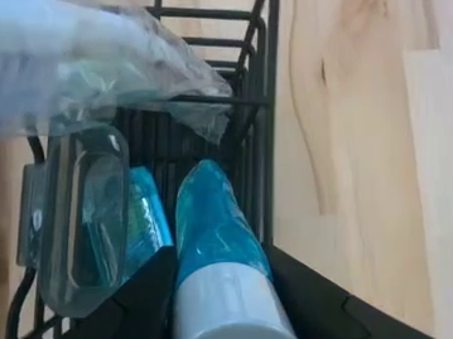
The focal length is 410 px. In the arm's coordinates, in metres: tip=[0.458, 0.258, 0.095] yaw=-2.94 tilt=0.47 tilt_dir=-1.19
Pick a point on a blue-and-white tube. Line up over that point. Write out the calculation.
Blue-and-white tube: pixel (220, 285)
Where the gripper would land: (219, 256)
Offset right in the picture: about 0.000 m
Offset up in the picture: about -0.003 m
Picture right, in the arm's axes = (cos(yaw), sin(yaw)) = (cos(-2.94), sin(-2.94)) = (-0.980, -0.200)
Picture up, in the arm's axes = (-sin(yaw), cos(yaw)) = (0.200, -0.980)
Move = offset right * picture right + offset up * picture up = 0.000 * (-0.980, -0.200) + (-0.003) * (0.200, -0.980) = (-0.001, 0.003) m
Goal = tip + move = (0.458, 0.258) + (-0.001, 0.003) = (0.457, 0.261) m
Length of the move = sqrt((-0.001)^2 + 0.003^2) = 0.003 m
Lined up before the move (within 0.02 m)? 0.003 < 0.02, so yes
